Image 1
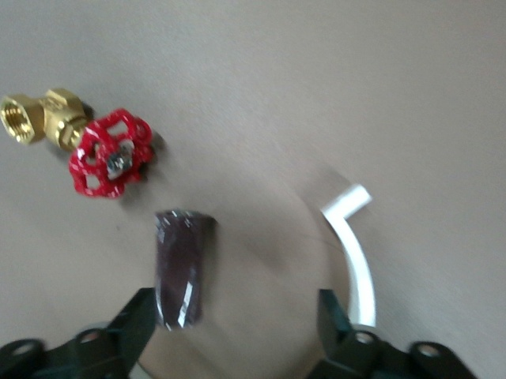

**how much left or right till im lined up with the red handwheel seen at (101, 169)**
left 6.6 cm

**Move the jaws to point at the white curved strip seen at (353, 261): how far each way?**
right 6.3 cm / up 2.5 cm

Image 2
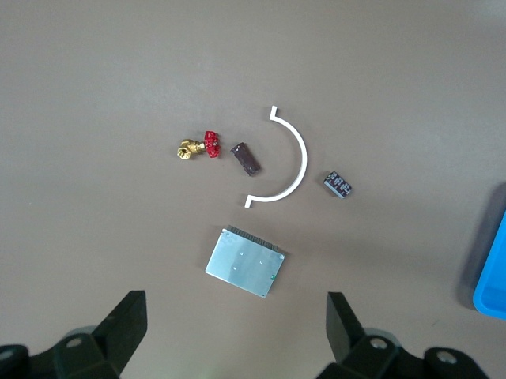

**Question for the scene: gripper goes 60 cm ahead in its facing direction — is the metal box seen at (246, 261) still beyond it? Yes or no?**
no

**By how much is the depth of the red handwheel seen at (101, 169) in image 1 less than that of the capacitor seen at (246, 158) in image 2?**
42.5 cm

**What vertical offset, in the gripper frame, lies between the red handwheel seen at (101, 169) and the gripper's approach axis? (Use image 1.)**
up 7.5 cm

